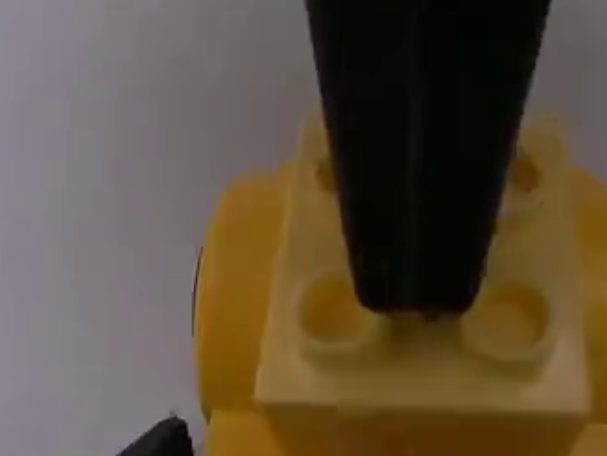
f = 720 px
> closer one? the wheeled assembly at (425, 383) / pixel (39, 161)
Options: the wheeled assembly at (425, 383) | pixel (39, 161)
the wheeled assembly at (425, 383)
> pixel (166, 408) further than 20 centimetres from cam
Options: Yes | No
No
> What is the distance between pixel (26, 104) and pixel (248, 418), measured point to point?
Options: 17 centimetres | 10 centimetres | 6 centimetres
10 centimetres
